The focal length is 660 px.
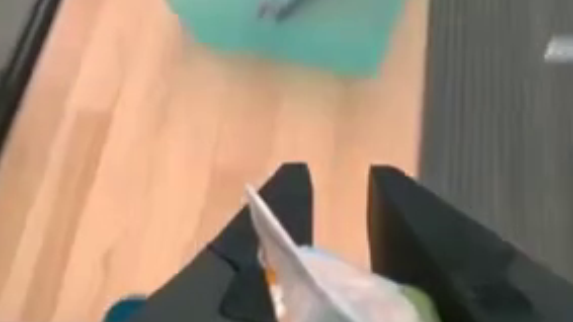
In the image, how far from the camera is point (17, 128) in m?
0.570

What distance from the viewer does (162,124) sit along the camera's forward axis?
546mm

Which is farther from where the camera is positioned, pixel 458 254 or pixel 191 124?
pixel 191 124

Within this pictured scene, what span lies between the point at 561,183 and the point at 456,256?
0.434m

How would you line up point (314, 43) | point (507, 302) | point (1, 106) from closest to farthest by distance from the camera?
1. point (507, 302)
2. point (314, 43)
3. point (1, 106)

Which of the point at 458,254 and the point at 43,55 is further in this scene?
the point at 43,55

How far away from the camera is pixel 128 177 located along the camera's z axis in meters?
0.531

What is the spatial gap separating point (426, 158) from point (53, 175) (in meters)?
0.302

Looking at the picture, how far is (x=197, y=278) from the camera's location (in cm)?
6.7

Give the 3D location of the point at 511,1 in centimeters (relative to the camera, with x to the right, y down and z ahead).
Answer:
(19.0, -13.6, 54.3)

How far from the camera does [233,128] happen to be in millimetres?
534

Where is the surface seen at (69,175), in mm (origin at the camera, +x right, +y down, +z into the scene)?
(-179, 11, 541)

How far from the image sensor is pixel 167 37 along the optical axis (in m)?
0.587

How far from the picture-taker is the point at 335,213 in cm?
48.9

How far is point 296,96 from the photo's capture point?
0.538m

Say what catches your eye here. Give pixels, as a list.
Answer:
- wrapper [306,254]

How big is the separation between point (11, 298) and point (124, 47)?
233 millimetres

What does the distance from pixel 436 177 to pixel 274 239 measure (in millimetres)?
427
